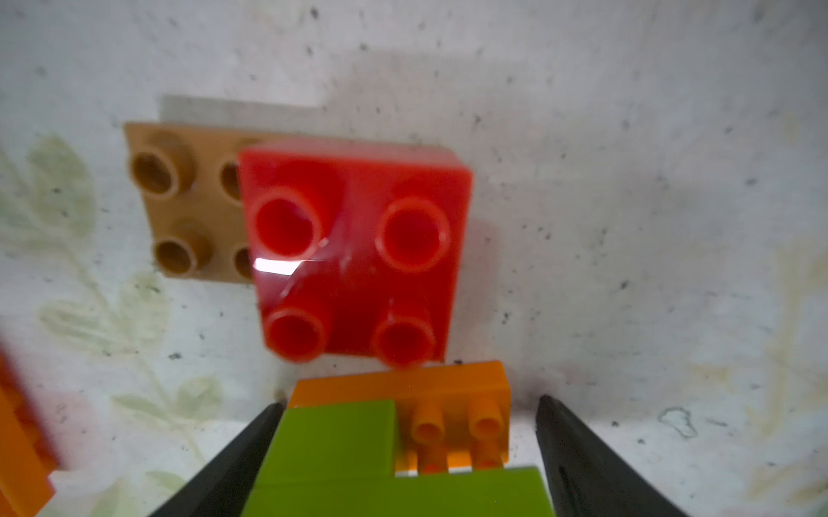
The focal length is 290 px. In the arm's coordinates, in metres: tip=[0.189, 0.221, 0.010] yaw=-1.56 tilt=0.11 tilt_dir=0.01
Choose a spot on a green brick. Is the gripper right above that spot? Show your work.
Green brick: at (331, 439)
Spot straight below the gripper: (411, 418)
Error right in the image: about -0.019 m
Error up in the image: about 0.017 m (as if seen from straight overhead; perspective puts the point's pixel below the landing spot)
Image right, in the arm's axes = (cos(yaw), sin(yaw)) = (cos(-1.56), sin(-1.56)) = (0.011, -1.000)
Image up, in the arm's axes = (-sin(yaw), cos(yaw)) = (1.000, 0.011)
Move = error right * image right + error up * image up = -0.019 * (0.011, -1.000) + 0.017 * (1.000, 0.011) = (0.017, 0.019) m
Target = tip + move = (0.189, 0.221) + (0.017, 0.019) = (0.206, 0.240) m
Distance to move = sqrt(0.017^2 + 0.019^2) = 0.025 m
Lined up (within 0.02 m)? 0.025 >= 0.02, so no
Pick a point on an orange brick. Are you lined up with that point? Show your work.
Orange brick: at (447, 384)
Spot straight below the gripper: (411, 418)
Error right in the image: about 0.010 m
Error up in the image: about 0.021 m
Image right, in the arm's axes = (cos(yaw), sin(yaw)) = (cos(-1.56), sin(-1.56)) = (0.011, -1.000)
Image up, in the arm's axes = (-sin(yaw), cos(yaw)) = (1.000, 0.011)
Move = error right * image right + error up * image up = 0.010 * (0.011, -1.000) + 0.021 * (1.000, 0.011) = (0.021, -0.010) m
Target = tip + move = (0.189, 0.221) + (0.021, -0.010) = (0.210, 0.211) m
Distance to move = sqrt(0.021^2 + (-0.010)^2) = 0.023 m
Lined up (within 0.02 m)? 0.023 >= 0.02, so no
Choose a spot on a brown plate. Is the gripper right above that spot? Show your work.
Brown plate: at (179, 201)
Spot straight below the gripper: (411, 418)
Error right in the image: about -0.047 m
Error up in the image: about 0.070 m
Image right, in the arm's axes = (cos(yaw), sin(yaw)) = (cos(-1.56), sin(-1.56)) = (0.011, -1.000)
Image up, in the arm's axes = (-sin(yaw), cos(yaw)) = (1.000, 0.011)
Move = error right * image right + error up * image up = -0.047 * (0.011, -1.000) + 0.070 * (1.000, 0.011) = (0.069, 0.048) m
Target = tip + move = (0.189, 0.221) + (0.069, 0.048) = (0.258, 0.269) m
Distance to move = sqrt(0.069^2 + 0.048^2) = 0.084 m
Lined up (within 0.02 m)? 0.084 >= 0.02, so no
